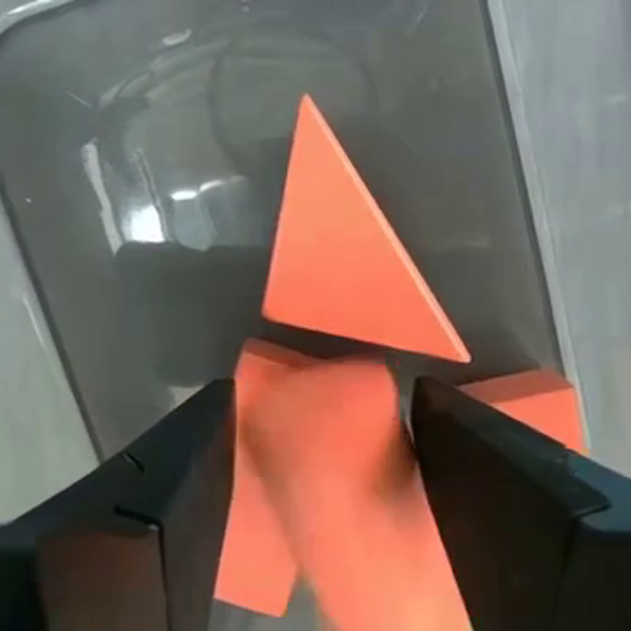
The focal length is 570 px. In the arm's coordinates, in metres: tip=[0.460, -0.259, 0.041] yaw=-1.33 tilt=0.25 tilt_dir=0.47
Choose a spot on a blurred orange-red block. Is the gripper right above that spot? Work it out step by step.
Blurred orange-red block: pixel (332, 510)
Spot straight below the gripper: (338, 408)
Error right in the image ≈ -0.001 m
Error up in the image ≈ -0.019 m
Image right, in the arm's axes = (cos(yaw), sin(yaw)) = (cos(-1.33), sin(-1.33)) = (0.238, -0.971)
Image up, in the arm's axes = (-sin(yaw), cos(yaw)) = (0.971, 0.238)
Move = error right · image right + error up · image up = -0.001 · (0.238, -0.971) + (-0.019) · (0.971, 0.238) = (-0.019, -0.004) m
Goal = tip + move = (0.460, -0.259) + (-0.019, -0.004) = (0.441, -0.263) m
Distance to move = √((-0.019)² + (-0.004)²) = 0.019 m
Lined up (within 0.02 m)? 0.019 < 0.02, so yes
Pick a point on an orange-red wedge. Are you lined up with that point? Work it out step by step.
Orange-red wedge: pixel (340, 244)
Spot straight below the gripper: (338, 408)
Error right in the image ≈ 0.000 m
Error up in the image ≈ 0.031 m
Image right, in the arm's axes = (cos(yaw), sin(yaw)) = (cos(-1.33), sin(-1.33)) = (0.238, -0.971)
Image up, in the arm's axes = (-sin(yaw), cos(yaw)) = (0.971, 0.238)
Move = error right · image right + error up · image up = 0.000 · (0.238, -0.971) + 0.031 · (0.971, 0.238) = (0.030, 0.007) m
Goal = tip + move = (0.460, -0.259) + (0.030, 0.007) = (0.490, -0.252) m
Distance to move = √(0.030² + 0.007²) = 0.031 m
Lined up (within 0.02 m)? 0.031 ≥ 0.02, so no
